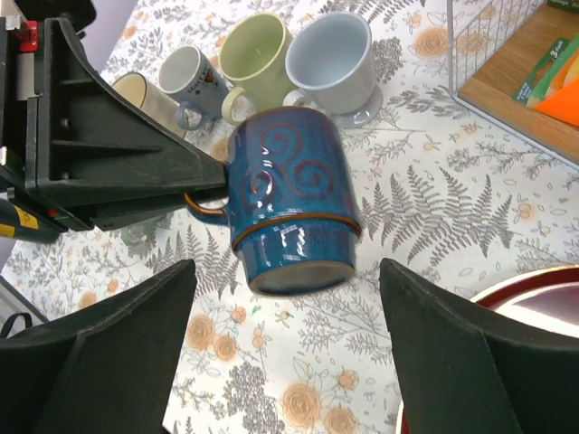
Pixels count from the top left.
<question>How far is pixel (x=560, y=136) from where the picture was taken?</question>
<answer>~30.2 cm</answer>
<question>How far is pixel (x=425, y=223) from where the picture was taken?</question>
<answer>~34.4 cm</answer>
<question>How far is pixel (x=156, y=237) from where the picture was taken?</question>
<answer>~49.6 cm</answer>
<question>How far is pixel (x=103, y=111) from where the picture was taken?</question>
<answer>~18.5 cm</answer>
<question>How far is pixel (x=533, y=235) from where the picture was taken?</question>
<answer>~30.2 cm</answer>
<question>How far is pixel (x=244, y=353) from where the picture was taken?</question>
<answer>~38.9 cm</answer>
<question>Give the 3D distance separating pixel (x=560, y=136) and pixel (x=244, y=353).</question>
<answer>~36.7 cm</answer>
